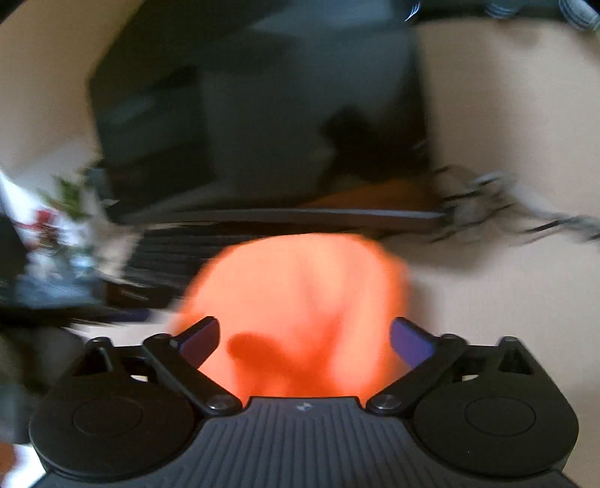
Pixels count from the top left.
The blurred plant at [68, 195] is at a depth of 78 cm.
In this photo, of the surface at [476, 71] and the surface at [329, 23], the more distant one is the surface at [476, 71].
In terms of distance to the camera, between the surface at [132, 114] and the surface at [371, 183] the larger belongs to the surface at [132, 114].
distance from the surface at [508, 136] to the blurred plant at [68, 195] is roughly 128 cm
